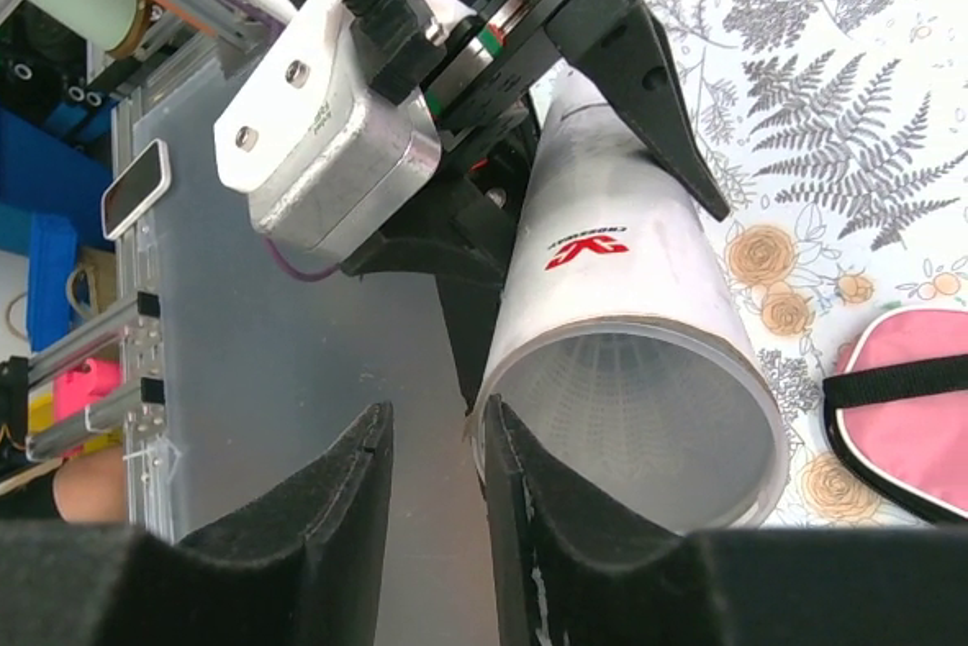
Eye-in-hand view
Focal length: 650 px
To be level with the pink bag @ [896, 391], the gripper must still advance 4.5 in.
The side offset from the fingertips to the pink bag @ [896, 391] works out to 9.5 in right.
